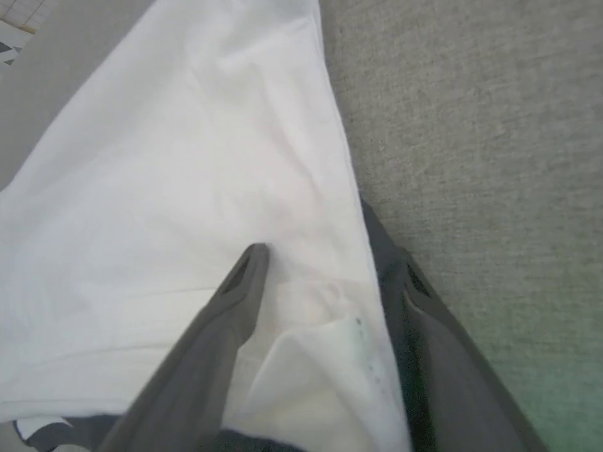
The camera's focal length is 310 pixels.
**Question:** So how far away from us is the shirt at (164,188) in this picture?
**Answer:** Around 0.140 m

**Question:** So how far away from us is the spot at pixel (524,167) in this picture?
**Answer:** Around 0.077 m

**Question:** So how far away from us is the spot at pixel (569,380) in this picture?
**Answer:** Around 0.069 m

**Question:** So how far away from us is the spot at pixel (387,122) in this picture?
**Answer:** Around 0.099 m

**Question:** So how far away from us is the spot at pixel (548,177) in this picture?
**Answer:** Around 0.074 m

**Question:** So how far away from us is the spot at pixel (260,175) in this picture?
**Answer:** Around 0.117 m

